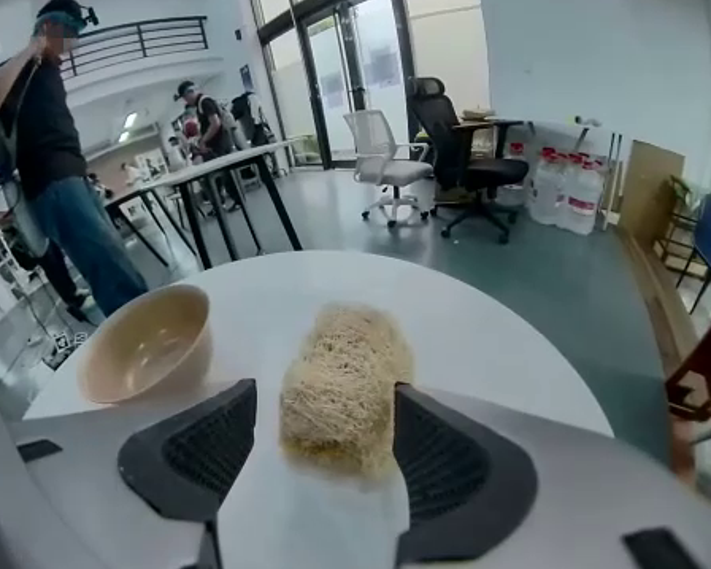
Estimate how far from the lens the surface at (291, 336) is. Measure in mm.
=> About 208 millimetres
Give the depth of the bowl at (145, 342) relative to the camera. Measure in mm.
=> About 166 millimetres
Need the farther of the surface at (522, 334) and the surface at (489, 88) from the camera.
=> The surface at (489, 88)
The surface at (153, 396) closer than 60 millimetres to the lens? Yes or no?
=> No
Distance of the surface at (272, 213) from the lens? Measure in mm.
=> About 2327 millimetres
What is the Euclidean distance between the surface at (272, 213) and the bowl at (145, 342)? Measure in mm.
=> About 2401 millimetres
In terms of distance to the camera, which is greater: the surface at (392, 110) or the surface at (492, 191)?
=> The surface at (392, 110)
